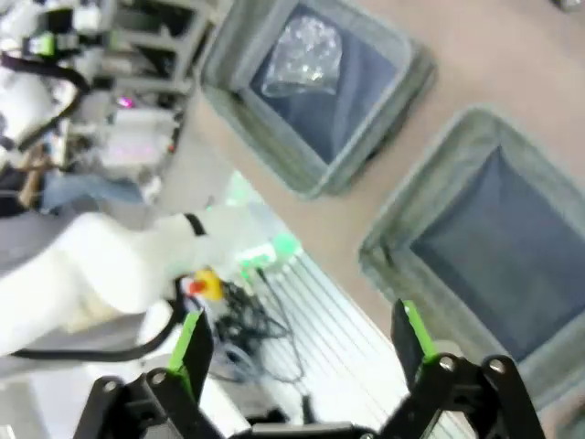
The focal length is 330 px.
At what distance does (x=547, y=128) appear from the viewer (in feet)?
0.869

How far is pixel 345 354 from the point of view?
0.654 meters

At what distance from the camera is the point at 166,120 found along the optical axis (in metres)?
2.227

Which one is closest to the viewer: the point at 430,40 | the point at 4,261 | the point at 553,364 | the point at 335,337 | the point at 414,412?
the point at 414,412

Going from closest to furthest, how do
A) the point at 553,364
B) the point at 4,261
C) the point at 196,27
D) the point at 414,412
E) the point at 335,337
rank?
1. the point at 414,412
2. the point at 553,364
3. the point at 335,337
4. the point at 196,27
5. the point at 4,261

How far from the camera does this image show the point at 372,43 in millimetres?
367

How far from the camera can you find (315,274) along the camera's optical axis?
2.206 ft

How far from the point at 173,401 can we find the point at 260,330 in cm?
74.0

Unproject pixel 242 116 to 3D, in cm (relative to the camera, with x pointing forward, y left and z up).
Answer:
(48.4, 7.3, 16.8)

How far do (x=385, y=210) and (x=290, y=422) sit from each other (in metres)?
0.714

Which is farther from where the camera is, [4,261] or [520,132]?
[4,261]

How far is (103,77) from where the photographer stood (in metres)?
1.549

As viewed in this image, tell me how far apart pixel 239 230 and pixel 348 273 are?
29.2 centimetres

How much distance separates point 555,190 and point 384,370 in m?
0.469

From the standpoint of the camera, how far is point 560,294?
0.271m

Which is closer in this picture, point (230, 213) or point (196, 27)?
point (230, 213)

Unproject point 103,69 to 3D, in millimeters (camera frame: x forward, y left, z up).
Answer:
(1546, 1062, 901)

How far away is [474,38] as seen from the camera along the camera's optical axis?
0.294 meters

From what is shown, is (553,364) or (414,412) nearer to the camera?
(414,412)

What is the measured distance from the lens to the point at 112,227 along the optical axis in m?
0.498

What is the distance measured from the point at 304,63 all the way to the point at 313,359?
597mm

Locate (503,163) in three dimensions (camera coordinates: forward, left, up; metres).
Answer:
(0.298, -0.223, 0.068)

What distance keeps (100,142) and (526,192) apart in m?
2.520
